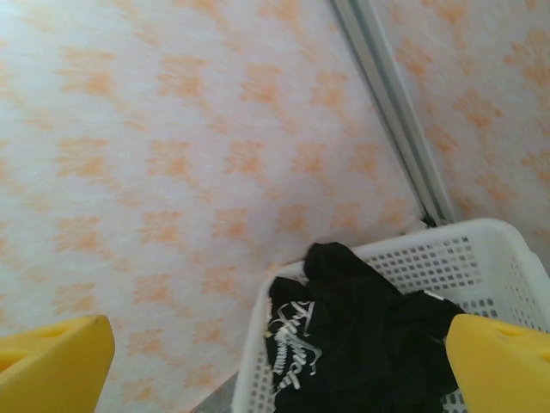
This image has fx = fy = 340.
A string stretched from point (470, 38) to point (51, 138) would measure 16.6 in.
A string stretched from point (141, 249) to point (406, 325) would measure 13.5 in.
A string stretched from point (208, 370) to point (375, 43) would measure 21.6 in.
